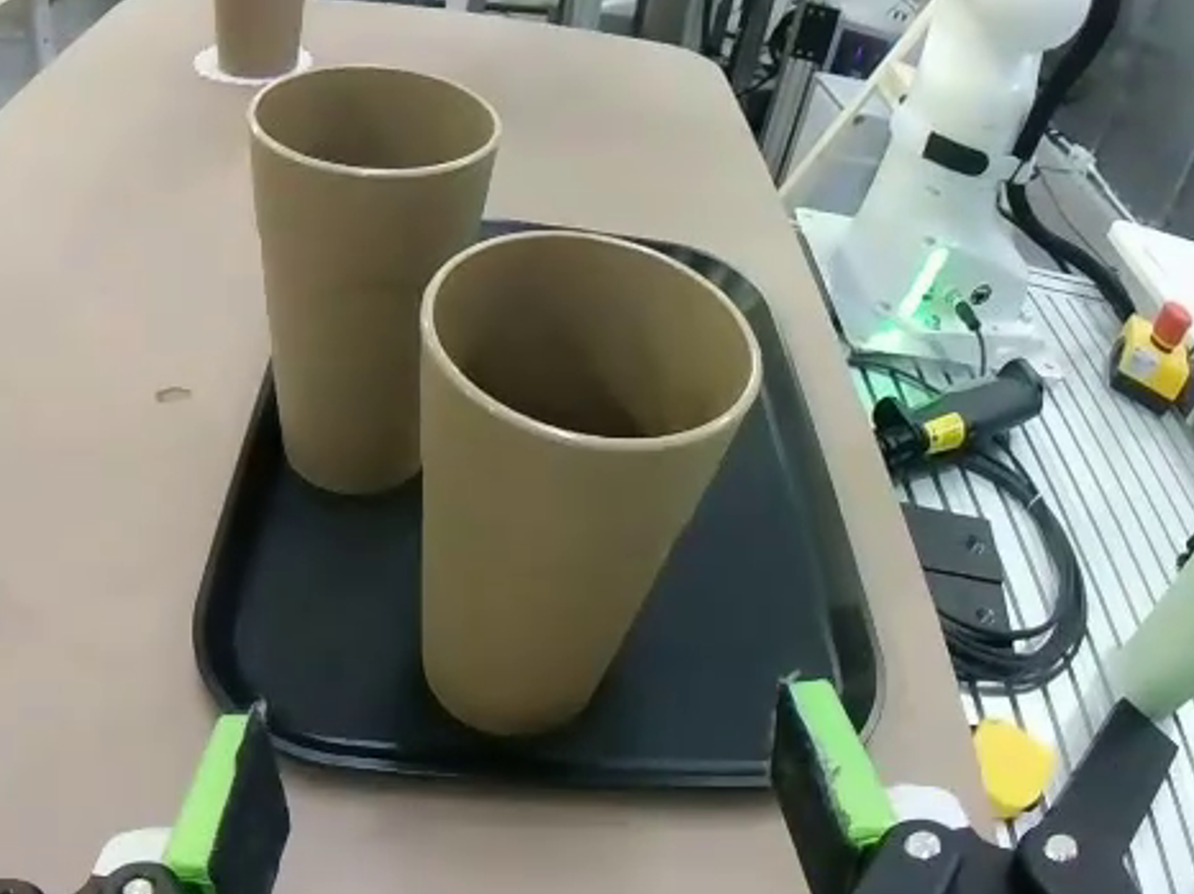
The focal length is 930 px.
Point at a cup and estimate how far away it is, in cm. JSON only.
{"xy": [588, 370], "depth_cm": 28.6}
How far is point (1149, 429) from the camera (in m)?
0.76
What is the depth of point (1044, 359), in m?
0.80
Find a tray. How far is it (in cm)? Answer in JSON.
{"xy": [308, 595], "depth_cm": 34.4}
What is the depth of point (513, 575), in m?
0.24
